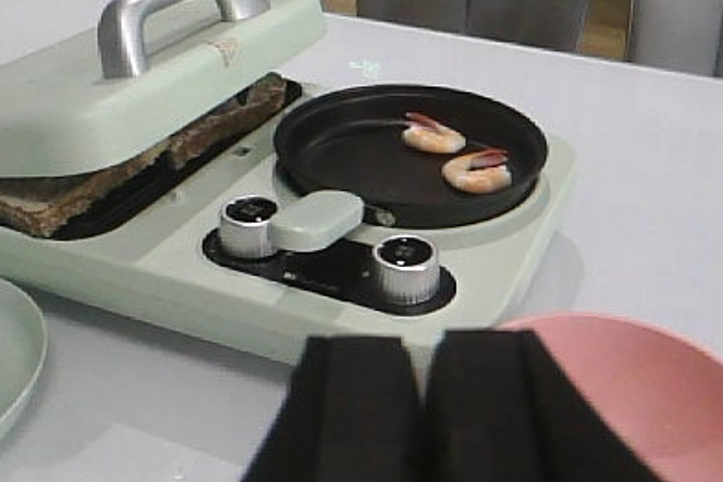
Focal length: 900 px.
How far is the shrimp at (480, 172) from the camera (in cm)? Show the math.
True size ≈ 3.7 cm
Opposite edges: (445, 179), (506, 168)
Apparent size = √((506 − 445)² + (179 − 168)²) = 62 px
Depth = focal length × true size ÷ apparent size = 900 × 3.7 ÷ 62 = 53.7 cm
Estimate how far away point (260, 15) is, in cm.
55.9
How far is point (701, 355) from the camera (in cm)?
39.6
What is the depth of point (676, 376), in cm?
40.0
